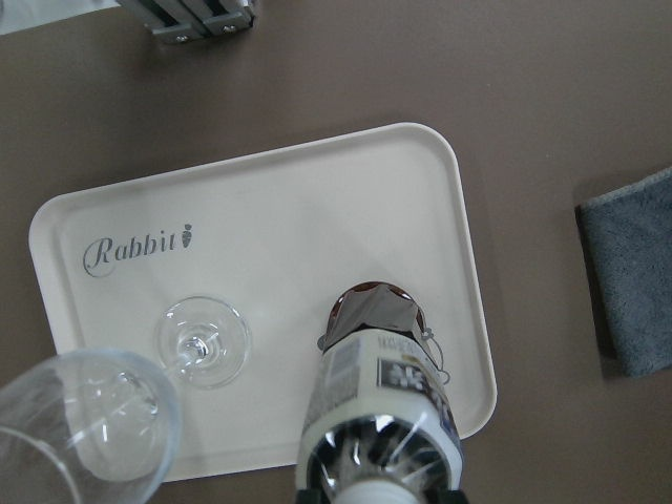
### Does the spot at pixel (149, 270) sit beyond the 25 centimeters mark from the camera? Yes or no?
yes

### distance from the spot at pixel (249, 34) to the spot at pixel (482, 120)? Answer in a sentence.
It's about 17 centimeters.

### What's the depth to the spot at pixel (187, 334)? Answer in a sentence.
The depth is 36 centimeters.

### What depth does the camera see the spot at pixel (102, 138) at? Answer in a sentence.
It's about 35 centimeters away.

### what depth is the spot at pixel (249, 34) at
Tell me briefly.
Roughly 33 centimeters.

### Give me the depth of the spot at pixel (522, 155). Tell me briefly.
About 33 centimeters.

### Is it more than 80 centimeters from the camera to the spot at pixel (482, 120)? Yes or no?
no

